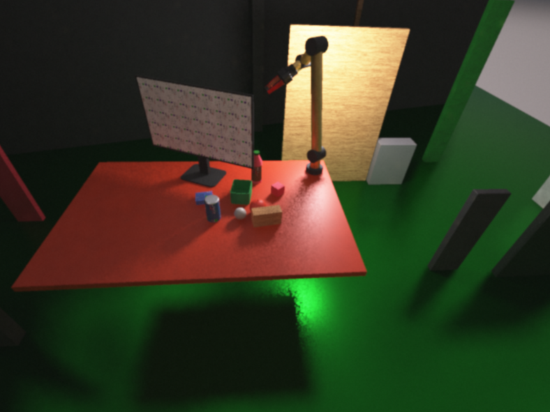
the can at (212, 208) ↔ the bin at (241, 188) distance - 0.29 m
the bin at (241, 188) observed depth - 1.57 m
the cube at (278, 189) ↔ point (452, 312) distance - 1.47 m
